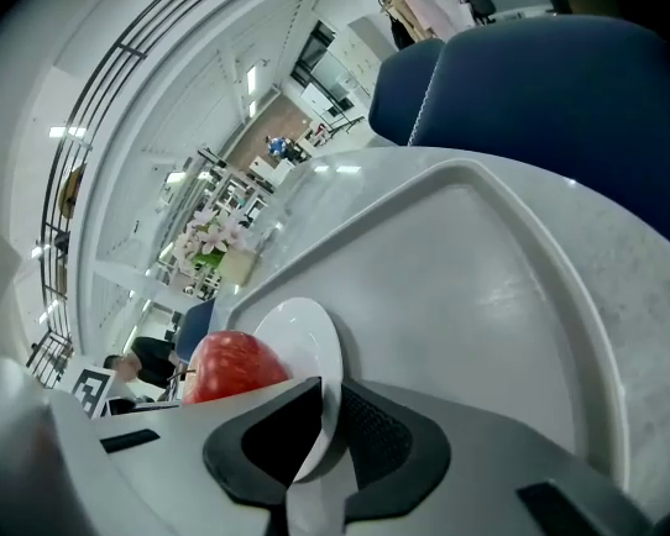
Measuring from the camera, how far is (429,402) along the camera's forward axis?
7.3cm

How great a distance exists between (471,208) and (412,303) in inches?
2.86

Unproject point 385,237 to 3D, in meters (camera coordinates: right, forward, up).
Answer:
(0.040, 0.146, 0.024)

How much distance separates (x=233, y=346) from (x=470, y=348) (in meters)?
0.147

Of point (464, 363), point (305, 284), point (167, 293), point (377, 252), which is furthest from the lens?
point (167, 293)

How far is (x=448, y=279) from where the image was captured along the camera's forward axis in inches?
3.76

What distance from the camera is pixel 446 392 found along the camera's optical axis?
68mm

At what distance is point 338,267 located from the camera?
172mm

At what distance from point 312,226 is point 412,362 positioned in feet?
0.852

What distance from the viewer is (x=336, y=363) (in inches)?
4.33

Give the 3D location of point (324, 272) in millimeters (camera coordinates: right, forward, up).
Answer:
(-10, 183, -4)

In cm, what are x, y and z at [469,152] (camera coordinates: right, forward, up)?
(12.8, 14.7, 11.5)

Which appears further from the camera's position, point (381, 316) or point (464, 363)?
point (381, 316)

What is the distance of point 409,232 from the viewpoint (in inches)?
5.16

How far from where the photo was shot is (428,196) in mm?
131

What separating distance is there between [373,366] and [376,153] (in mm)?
308

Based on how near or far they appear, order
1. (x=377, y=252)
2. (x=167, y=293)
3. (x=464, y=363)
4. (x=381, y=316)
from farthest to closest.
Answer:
1. (x=167, y=293)
2. (x=377, y=252)
3. (x=381, y=316)
4. (x=464, y=363)

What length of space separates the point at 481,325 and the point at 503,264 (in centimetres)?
3.3

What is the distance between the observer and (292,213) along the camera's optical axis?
0.433m

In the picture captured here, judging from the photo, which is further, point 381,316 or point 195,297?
point 195,297

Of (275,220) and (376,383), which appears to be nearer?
(376,383)

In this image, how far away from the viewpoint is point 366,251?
0.506 feet

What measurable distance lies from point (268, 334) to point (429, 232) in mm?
152
